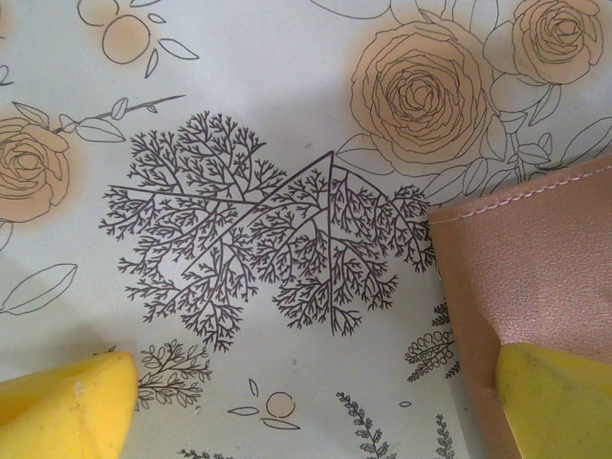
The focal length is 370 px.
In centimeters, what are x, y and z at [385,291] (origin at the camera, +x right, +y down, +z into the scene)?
(2.0, 1.6, 9.9)

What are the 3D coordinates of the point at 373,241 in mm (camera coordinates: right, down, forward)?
(17, 3, 99)

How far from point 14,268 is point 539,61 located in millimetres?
149

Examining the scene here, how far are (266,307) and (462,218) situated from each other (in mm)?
54

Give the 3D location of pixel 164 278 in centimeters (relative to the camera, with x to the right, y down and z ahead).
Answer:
(-3.7, 1.2, 9.5)

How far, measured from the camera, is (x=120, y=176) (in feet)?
0.309

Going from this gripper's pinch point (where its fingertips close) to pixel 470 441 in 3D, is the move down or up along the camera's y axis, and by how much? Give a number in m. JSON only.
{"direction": "down", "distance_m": 0.024}

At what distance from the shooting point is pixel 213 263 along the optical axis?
0.096m

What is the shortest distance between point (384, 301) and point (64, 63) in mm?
102

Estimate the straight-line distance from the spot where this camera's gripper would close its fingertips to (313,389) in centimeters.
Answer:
0.9

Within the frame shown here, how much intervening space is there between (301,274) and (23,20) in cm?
9.4

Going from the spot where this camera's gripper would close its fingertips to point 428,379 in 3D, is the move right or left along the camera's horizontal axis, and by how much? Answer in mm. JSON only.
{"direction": "right", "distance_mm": 31}

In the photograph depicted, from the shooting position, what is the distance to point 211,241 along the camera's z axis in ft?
0.315

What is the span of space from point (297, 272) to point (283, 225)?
0.042 feet

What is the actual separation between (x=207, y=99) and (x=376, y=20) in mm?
49

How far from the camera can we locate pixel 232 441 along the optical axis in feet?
0.319

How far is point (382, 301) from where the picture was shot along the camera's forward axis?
99 mm

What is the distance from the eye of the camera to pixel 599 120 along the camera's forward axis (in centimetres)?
10.3

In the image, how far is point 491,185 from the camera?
3.97 inches

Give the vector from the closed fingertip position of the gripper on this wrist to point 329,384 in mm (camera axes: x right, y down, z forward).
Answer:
(4, 7, 5)

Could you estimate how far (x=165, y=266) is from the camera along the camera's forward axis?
0.313 ft

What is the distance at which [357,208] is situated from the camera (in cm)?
9.8
